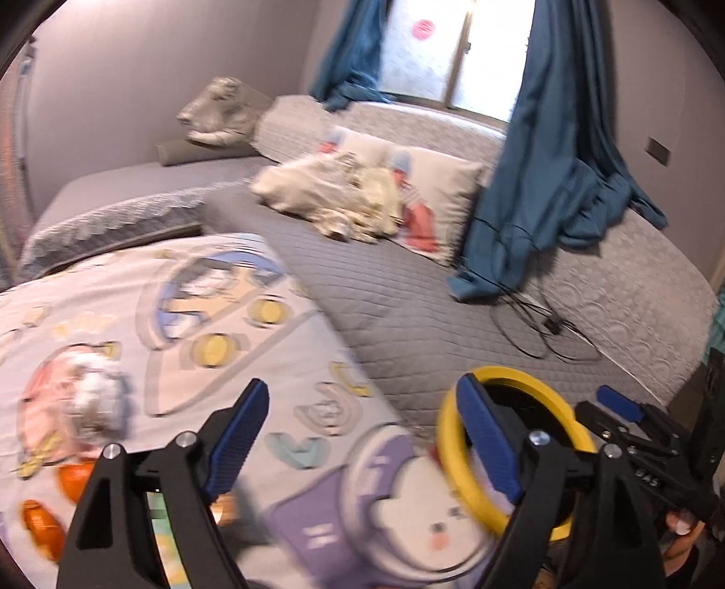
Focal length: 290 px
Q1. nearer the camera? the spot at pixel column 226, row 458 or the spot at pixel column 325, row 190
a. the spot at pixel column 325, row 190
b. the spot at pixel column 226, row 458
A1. b. the spot at pixel column 226, row 458

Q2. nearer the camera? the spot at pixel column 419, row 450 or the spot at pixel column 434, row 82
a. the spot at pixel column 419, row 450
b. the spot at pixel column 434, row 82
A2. a. the spot at pixel column 419, row 450

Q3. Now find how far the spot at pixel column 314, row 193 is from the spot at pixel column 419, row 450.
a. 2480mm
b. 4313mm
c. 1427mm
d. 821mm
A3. d. 821mm

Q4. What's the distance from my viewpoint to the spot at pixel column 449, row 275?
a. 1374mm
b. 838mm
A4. b. 838mm

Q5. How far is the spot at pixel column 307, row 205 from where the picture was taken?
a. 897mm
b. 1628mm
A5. a. 897mm

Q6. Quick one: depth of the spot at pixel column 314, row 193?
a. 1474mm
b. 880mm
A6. b. 880mm

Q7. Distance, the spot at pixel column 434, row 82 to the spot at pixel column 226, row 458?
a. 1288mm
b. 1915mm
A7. b. 1915mm

